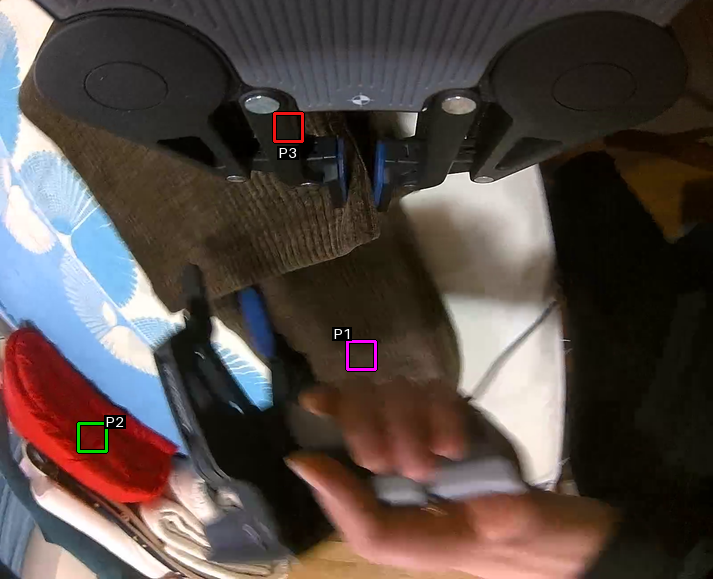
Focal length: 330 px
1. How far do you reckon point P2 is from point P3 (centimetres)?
about 95.8 cm
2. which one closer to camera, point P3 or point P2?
point P3
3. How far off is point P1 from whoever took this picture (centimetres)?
about 34.4 cm
